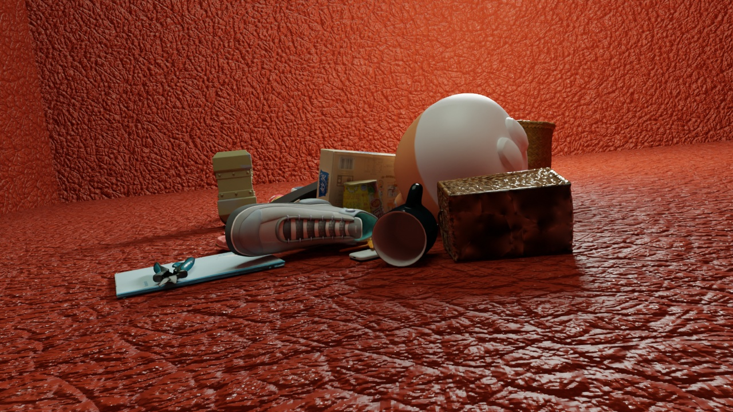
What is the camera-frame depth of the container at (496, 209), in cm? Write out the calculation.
Edges: (438, 221), (573, 209)
True span across the view ≈ 20.7 cm
Span in pixels = √((573 - 438)² + (221 - 209)²) = 136 px
Focal length ≈ 530 px
Distance from the camera = focal length × true span / span in pixels = 530 × 20.7 / 136 = 80.7 cm
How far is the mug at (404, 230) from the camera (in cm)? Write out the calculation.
Edges: (419, 183), (393, 265)
True span across the view ≈ 13.2 cm
Span in pixels = √((419 - 393)² + (265 - 183)²) = 86 px
Distance from the camera = focal length × true span / span in pixels = 530 × 13.2 / 86 = 81.3 cm
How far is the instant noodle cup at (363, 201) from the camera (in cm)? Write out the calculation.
Edges: (356, 181), (369, 237)
True span across the view ≈ 11.6 cm
Span in pixels = √((369 - 356)² + (237 - 181)²) = 57 px
Distance from the camera = focal length × true span / span in pixels = 530 × 11.6 / 57 = 107.9 cm
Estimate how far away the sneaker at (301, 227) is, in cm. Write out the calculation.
Edges: (225, 236), (377, 217)
True span across the view ≈ 26.1 cm
Span in pixels = √((377 - 225)² + (236 - 217)²) = 153 px
Distance from the camera = focal length × true span / span in pixels = 530 × 26.1 / 153 = 90.4 cm
